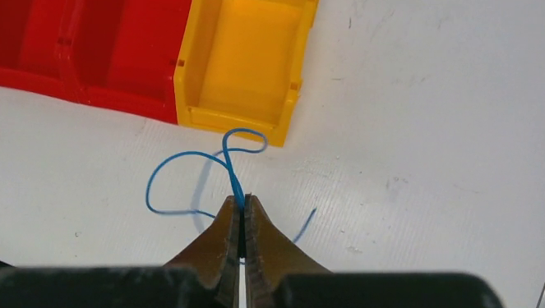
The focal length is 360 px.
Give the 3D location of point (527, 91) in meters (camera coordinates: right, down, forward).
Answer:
(0.283, -0.070, 0.416)

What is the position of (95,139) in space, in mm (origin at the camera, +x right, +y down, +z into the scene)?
(-217, -18, 419)

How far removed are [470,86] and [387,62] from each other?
96 millimetres

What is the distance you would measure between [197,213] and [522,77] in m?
0.399

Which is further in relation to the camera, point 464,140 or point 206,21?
point 464,140

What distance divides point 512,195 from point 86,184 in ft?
1.616

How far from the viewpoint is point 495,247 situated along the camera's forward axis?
408 millimetres

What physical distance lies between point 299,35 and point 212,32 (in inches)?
4.65

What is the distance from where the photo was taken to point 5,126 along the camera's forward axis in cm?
42.2

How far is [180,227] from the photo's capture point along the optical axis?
41.2 cm

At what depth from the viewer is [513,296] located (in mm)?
405

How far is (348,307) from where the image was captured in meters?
0.031

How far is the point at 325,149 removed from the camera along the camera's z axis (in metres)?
0.415

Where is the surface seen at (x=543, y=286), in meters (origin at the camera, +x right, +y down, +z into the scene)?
(0.295, 0.145, 0.406)

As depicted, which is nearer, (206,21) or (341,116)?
(206,21)

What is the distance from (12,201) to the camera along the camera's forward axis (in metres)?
0.417

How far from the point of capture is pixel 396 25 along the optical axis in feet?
1.386

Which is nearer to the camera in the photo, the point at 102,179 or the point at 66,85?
the point at 66,85

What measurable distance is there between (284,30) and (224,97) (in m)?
0.105

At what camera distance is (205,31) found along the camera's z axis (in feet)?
1.263

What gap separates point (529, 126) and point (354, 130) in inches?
7.54
